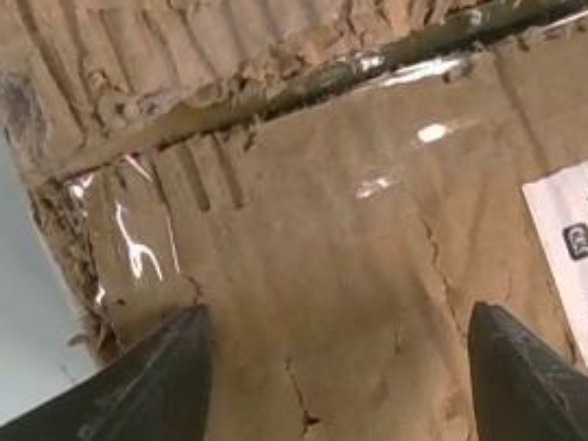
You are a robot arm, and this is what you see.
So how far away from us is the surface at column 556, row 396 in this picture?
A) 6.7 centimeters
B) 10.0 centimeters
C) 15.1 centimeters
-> B)
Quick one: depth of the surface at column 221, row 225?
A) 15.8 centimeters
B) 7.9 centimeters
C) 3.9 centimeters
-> A)
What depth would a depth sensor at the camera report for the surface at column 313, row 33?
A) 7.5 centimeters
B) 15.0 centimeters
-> B)
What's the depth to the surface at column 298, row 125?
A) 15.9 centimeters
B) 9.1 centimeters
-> A)
